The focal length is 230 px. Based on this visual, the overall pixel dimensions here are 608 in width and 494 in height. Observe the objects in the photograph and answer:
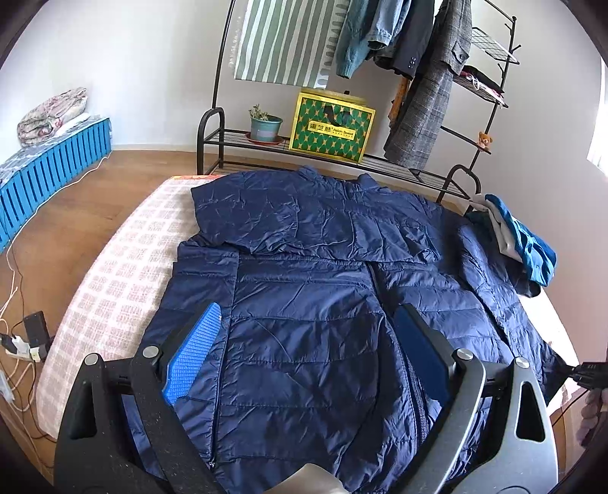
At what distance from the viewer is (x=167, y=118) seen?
125.4 cm

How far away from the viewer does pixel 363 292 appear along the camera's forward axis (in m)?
0.308

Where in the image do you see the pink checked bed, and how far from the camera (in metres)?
(124, 273), 0.296 metres

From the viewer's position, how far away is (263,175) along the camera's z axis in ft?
1.772

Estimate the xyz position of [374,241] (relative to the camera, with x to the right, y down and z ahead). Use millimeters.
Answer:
(124, 2, 404)

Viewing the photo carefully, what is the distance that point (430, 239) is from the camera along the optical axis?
0.449 metres

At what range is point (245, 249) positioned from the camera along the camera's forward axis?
341 mm

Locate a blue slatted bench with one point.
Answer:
[53,167]

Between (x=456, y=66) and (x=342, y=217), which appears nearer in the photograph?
(x=342, y=217)

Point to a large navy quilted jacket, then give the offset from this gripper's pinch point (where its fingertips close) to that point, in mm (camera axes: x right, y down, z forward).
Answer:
(311, 280), offset (9, 18, 180)

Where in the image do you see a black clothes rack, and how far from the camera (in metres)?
(379, 166), 1.078 metres

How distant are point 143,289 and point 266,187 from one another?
1.074 feet

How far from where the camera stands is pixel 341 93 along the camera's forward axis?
3.244ft

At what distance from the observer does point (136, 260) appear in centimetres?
32.1

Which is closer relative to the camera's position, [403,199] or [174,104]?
[403,199]

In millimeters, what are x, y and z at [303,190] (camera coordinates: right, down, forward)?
(-1, -110, 511)

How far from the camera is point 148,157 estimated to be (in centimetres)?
126.7

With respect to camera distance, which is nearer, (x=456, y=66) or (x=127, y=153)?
(x=456, y=66)

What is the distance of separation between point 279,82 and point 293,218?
0.769m

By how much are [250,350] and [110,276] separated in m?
0.273

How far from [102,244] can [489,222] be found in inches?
50.44

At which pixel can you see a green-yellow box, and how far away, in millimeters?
(330, 125), 903 millimeters
